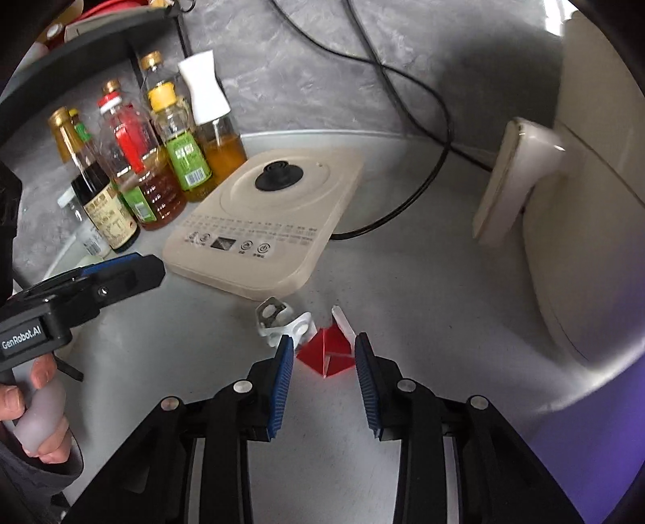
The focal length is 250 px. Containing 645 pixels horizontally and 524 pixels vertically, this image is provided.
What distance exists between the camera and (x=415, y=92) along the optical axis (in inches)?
8.22

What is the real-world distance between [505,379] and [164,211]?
0.418 m

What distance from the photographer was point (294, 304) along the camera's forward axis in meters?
0.191

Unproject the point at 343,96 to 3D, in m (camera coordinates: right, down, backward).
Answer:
(0.025, -0.222, -0.246)

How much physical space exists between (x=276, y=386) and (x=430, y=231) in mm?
200

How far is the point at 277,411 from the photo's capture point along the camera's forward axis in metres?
0.076

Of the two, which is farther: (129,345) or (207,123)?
(207,123)

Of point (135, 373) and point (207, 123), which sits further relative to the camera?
point (207, 123)

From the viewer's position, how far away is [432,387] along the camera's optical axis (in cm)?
13.6

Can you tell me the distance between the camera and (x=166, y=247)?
22.0cm

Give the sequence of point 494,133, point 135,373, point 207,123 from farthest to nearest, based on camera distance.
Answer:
point 207,123 → point 494,133 → point 135,373

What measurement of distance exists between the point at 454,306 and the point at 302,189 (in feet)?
0.593

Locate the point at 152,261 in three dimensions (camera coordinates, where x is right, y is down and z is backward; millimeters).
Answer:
(-94, -8, -113)

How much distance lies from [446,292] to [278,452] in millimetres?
166

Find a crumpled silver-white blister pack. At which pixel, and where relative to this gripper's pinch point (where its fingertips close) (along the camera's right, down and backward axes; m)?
(282, 321), offset (-0.024, -0.011, -0.010)

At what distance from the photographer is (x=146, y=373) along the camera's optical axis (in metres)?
0.163

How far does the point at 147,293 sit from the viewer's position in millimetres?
222

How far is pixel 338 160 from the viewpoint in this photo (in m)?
0.273
